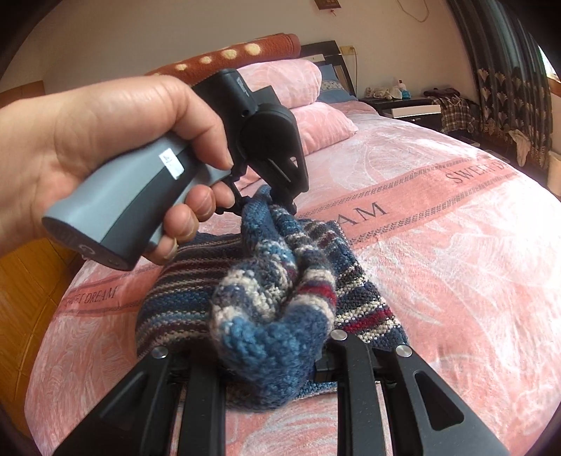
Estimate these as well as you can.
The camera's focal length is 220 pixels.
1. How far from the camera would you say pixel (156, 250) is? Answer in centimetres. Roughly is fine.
11 cm
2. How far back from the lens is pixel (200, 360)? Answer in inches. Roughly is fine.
3 in
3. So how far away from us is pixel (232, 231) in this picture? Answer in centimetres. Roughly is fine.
40 cm
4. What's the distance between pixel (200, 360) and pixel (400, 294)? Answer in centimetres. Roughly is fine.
19 cm
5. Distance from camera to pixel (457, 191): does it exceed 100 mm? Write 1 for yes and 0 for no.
1
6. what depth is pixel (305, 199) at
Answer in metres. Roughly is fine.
0.40 m
